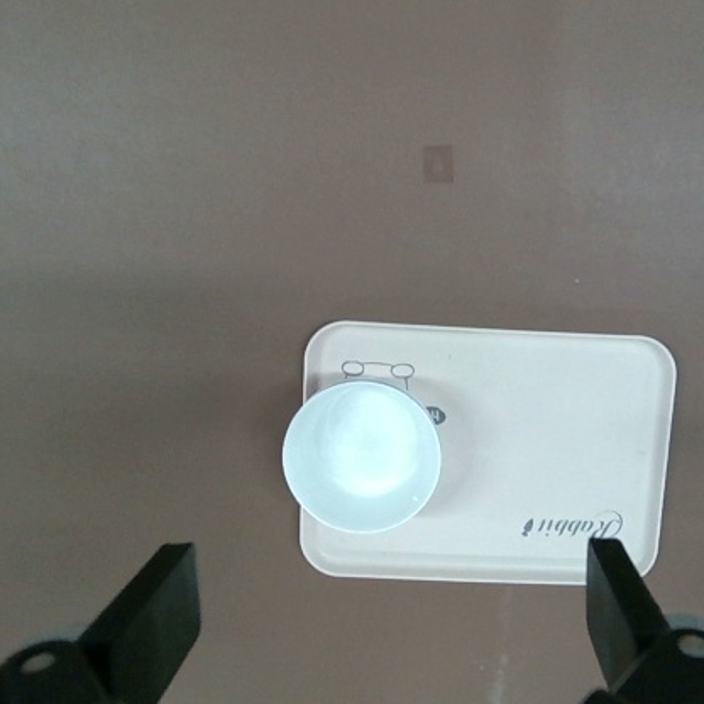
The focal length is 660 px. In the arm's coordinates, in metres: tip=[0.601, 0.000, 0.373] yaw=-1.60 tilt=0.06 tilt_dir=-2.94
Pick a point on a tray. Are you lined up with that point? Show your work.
Tray: pixel (567, 452)
Spot straight below the gripper: (418, 315)
Offset right in the picture ≈ 0.123 m
Offset up in the picture ≈ -0.119 m
Picture right, in the arm's axes = (cos(yaw), sin(yaw)) = (cos(-1.60), sin(-1.60)) = (-0.029, -1.000)
Picture up, in the arm's axes = (-sin(yaw), cos(yaw)) = (1.000, -0.029)
Move = offset right * picture right + offset up * picture up = 0.123 * (-0.029, -1.000) + (-0.119) * (1.000, -0.029) = (-0.123, -0.120) m
New position = tip + move = (0.601, 0.000) + (-0.123, -0.120) = (0.478, -0.120) m
Length of the move = sqrt((-0.123)^2 + (-0.120)^2) = 0.172 m
Lined up (within 0.02 m)? 0.172 >= 0.02, so no
